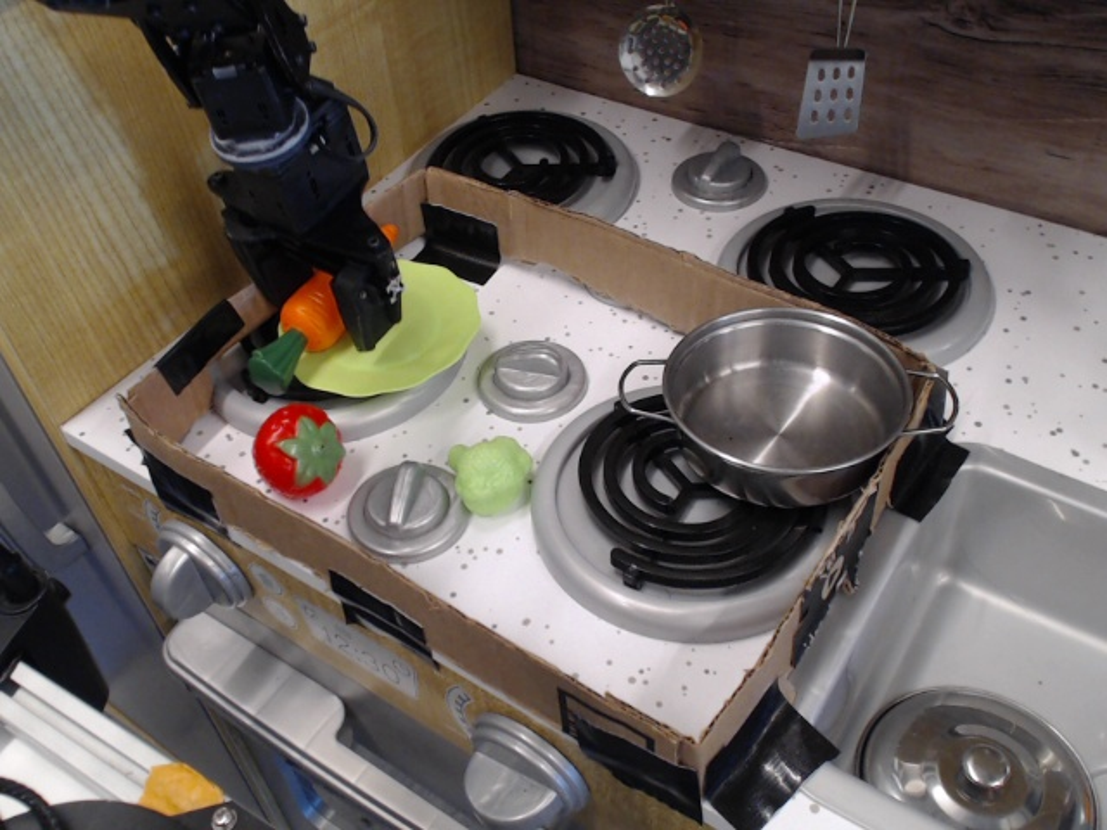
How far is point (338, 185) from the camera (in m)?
0.444
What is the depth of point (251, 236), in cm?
47.1
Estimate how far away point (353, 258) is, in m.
0.431
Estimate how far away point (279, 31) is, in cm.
37.7
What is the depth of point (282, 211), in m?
0.429
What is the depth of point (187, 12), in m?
0.347
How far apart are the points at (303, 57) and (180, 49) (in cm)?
4.5
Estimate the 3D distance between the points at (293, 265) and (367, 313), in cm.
7.0
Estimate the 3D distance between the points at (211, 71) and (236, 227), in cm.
9.8
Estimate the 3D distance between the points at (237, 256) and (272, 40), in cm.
13.2
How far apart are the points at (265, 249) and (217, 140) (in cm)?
7.9
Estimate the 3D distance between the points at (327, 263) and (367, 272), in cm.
2.3
